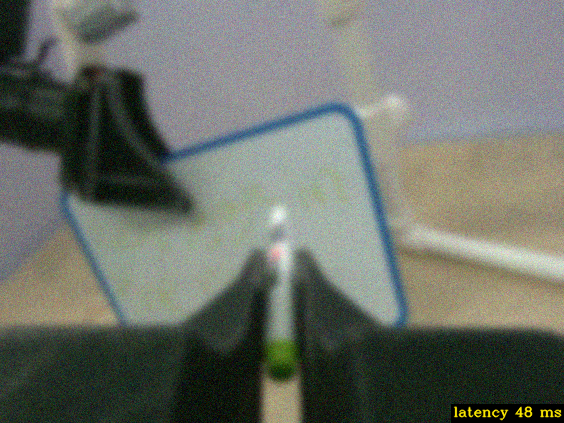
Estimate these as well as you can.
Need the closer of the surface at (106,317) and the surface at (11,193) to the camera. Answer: surface at (106,317)
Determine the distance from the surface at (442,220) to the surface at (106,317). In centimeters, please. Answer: 47.2
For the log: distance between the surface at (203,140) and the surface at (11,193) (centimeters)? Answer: 38.2
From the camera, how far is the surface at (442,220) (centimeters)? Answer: 47.0
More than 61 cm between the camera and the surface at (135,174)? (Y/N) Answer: N
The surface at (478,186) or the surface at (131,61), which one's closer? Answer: surface at (478,186)
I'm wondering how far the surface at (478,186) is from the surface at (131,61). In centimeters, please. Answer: 66.5
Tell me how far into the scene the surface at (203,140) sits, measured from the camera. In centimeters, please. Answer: 82.6
